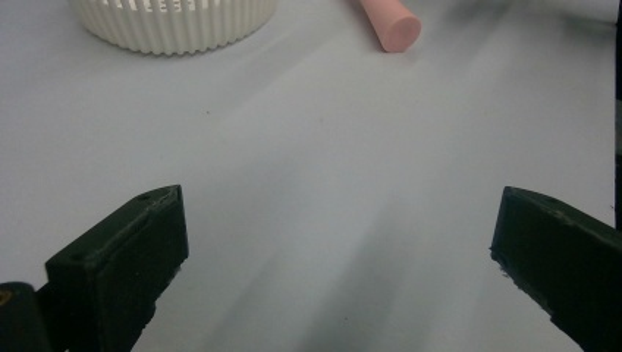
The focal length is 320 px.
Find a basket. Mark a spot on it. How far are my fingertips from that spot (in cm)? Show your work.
Where the fingertips would meet: at (339, 194), depth ≈ 11.2 cm
Basket: at (172, 24), depth ≈ 18.5 cm
Ahead = object depth - fingertip depth = 18.5 - 11.2 = 7.3 cm
Right of the fingertips ≈ -9.1 cm
Down from the fingertips ≈ -9.6 cm
Distance = √(ahead² + right² + down²) = √(7.3² + (-9.1)² + (-9.6)²) = 15.1 cm
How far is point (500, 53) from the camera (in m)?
0.27
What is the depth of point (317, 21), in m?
0.26
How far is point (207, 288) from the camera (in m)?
0.13
